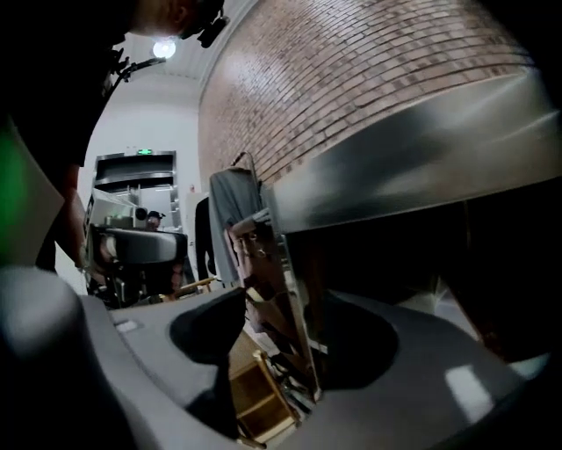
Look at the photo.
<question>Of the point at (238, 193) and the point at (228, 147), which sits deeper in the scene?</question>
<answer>The point at (228, 147).</answer>
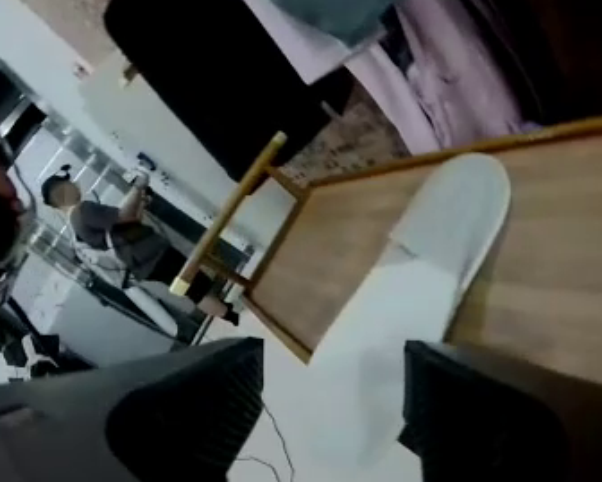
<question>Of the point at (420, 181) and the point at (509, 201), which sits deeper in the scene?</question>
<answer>The point at (420, 181).</answer>
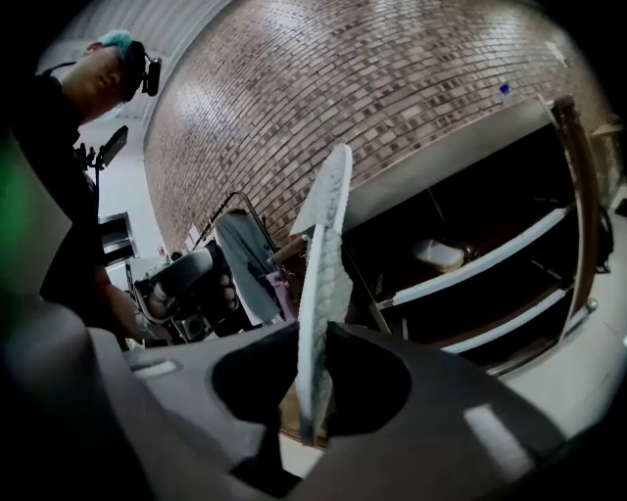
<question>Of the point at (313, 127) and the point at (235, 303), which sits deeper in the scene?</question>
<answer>The point at (313, 127).</answer>
